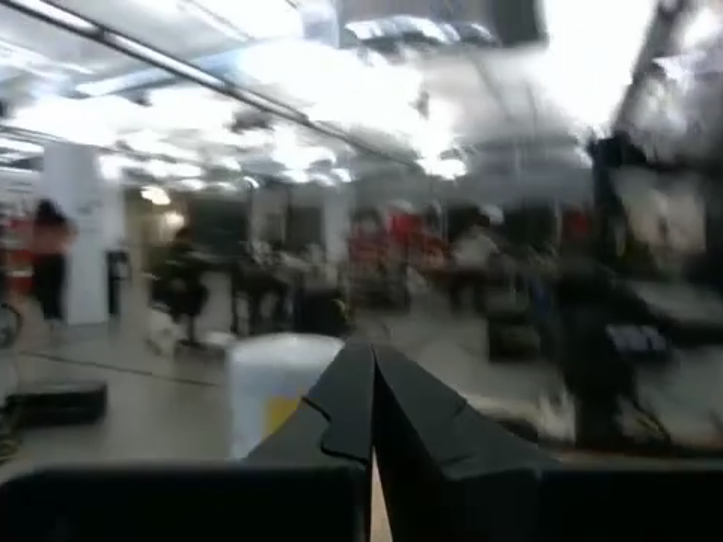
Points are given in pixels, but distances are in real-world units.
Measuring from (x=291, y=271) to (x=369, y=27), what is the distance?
1873mm

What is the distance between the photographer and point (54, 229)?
12.070 feet

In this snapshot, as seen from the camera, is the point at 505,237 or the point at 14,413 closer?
the point at 14,413

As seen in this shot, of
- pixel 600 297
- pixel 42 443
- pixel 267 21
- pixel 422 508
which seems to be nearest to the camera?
pixel 422 508

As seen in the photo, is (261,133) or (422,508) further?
(261,133)

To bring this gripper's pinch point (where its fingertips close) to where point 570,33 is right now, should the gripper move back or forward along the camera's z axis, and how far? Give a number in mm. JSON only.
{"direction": "forward", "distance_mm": 3098}

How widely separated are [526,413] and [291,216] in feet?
12.590

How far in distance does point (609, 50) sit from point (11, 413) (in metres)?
4.211

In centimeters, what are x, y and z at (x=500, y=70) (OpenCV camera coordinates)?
(97.8, -142.3, 351.8)

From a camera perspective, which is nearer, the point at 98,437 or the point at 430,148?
the point at 98,437

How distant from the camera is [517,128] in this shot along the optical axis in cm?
387.8

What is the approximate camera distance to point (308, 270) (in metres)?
3.976

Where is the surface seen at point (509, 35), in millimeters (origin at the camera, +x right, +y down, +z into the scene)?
(950, -1521, 3207)

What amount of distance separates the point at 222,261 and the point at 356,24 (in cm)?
200.0

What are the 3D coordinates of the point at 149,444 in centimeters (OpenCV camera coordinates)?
(-103.7, 85.2, 230.1)

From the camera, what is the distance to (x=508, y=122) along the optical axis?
151.97 inches

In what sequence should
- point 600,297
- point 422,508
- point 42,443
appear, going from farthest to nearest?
point 42,443, point 600,297, point 422,508

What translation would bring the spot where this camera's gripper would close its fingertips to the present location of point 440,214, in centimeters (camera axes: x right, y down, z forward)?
(65.5, -49.6, 406.9)

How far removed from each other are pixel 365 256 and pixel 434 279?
25.06 inches

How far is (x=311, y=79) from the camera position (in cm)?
374.4

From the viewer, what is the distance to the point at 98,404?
2.674m

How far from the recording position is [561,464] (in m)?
0.037

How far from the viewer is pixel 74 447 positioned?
224.5 cm

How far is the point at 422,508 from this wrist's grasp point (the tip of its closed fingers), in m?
0.045

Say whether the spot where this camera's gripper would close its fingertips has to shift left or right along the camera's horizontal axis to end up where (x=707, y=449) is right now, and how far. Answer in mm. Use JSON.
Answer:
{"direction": "right", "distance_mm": 386}

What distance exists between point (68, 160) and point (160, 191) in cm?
76.7

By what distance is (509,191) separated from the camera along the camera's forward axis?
156.80 inches
